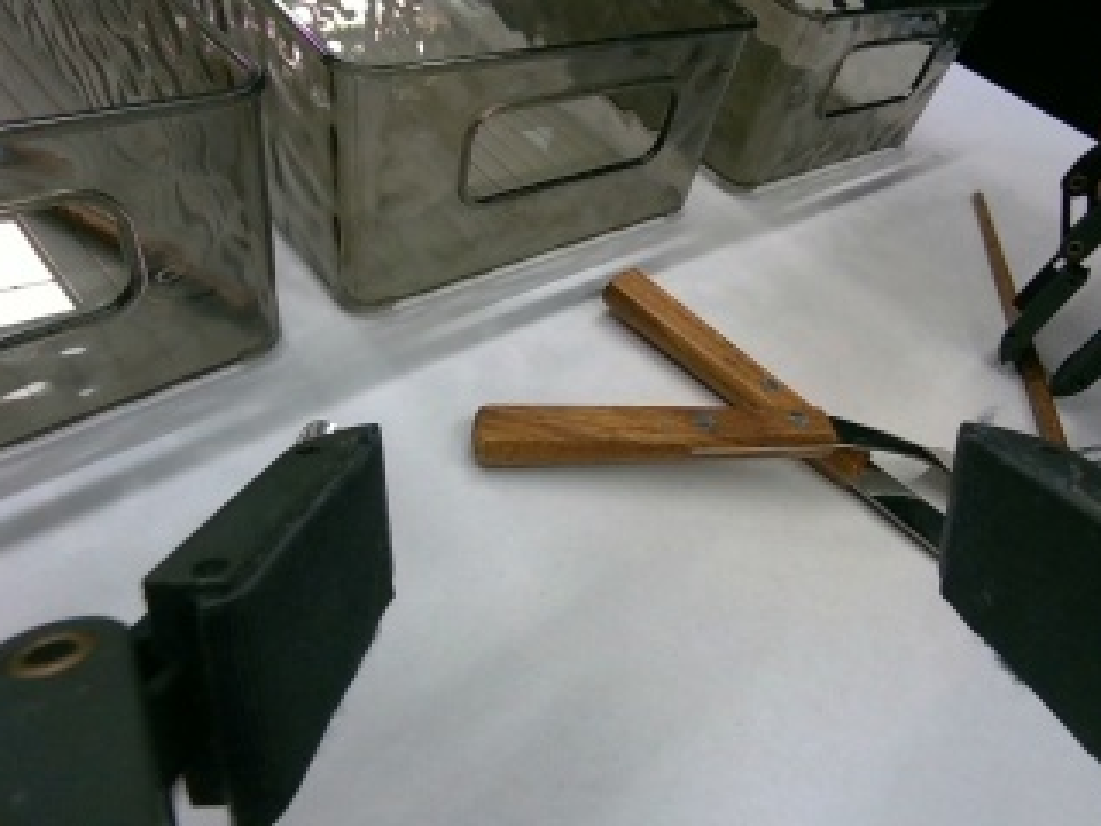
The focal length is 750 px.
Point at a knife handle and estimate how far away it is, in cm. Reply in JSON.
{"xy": [545, 435], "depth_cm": 19.5}
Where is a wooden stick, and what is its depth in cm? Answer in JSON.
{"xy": [1030, 369], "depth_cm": 28.5}
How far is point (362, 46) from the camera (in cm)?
33.4
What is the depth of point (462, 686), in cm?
16.0
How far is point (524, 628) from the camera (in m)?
0.172
